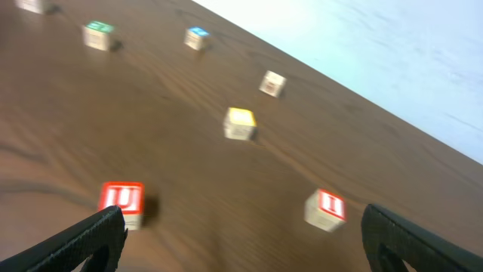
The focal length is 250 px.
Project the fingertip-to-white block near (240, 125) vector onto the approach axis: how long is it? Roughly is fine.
Still 221mm.
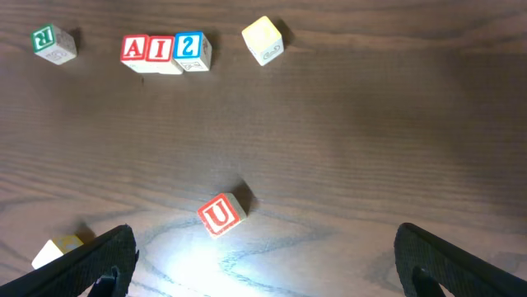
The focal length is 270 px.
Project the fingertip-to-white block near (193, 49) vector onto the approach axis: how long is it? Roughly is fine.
Still 214mm.
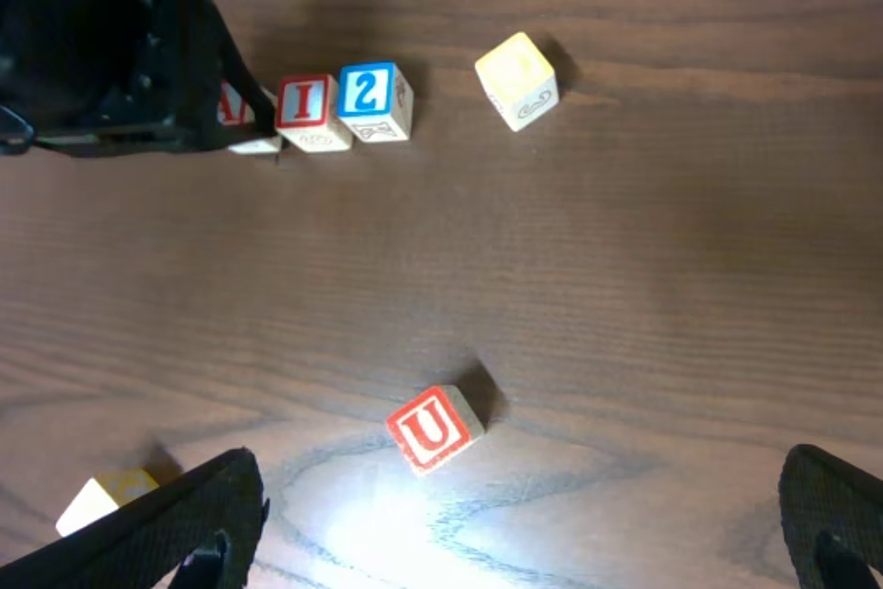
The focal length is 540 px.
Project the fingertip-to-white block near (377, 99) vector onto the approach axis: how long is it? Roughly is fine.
Still 213mm.
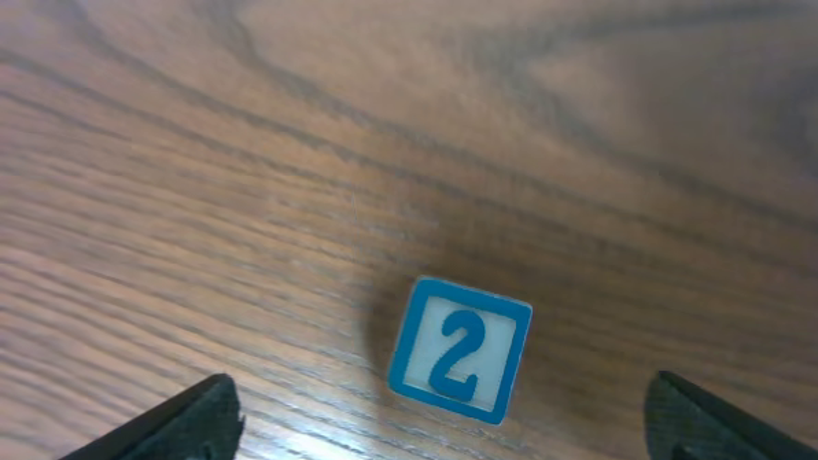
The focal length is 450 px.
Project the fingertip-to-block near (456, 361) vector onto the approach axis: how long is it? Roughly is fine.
Still 14mm.
